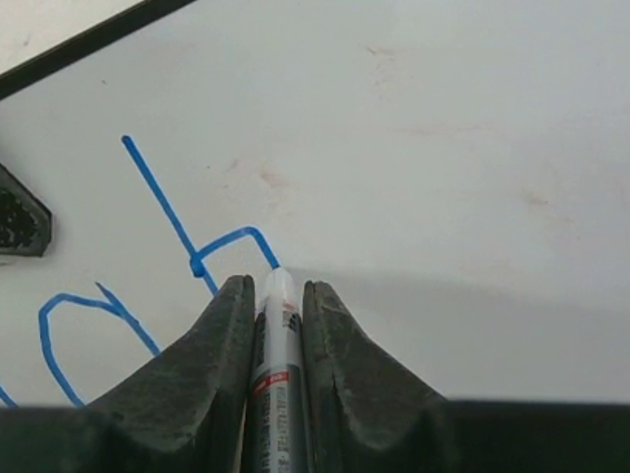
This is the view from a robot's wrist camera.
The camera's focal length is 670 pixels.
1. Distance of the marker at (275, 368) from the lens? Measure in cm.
11.1
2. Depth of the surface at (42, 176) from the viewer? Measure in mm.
176
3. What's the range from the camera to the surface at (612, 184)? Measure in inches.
7.4
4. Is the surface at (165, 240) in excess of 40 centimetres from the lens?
No
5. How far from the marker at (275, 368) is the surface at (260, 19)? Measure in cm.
9.6
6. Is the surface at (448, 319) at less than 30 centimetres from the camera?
Yes
